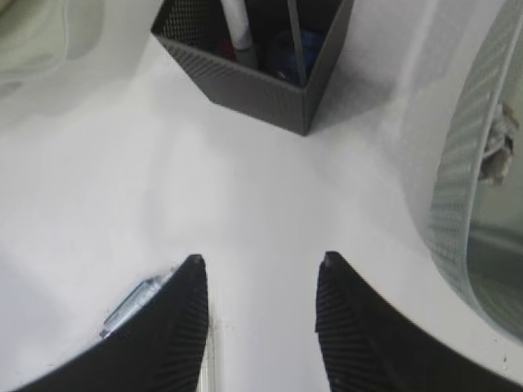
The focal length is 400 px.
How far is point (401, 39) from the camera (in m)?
0.264
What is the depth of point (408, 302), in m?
0.250
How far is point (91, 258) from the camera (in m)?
0.275
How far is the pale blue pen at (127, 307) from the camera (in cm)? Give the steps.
Actual span ≈ 5.4 cm
Edge pixels: (99, 336), (160, 275)
Span in the image = √((160 - 99)² + (336 - 275)²) = 86 px
Depth = focal length × actual span / span in the image = 400 × 5.4 / 86 = 25.1 cm
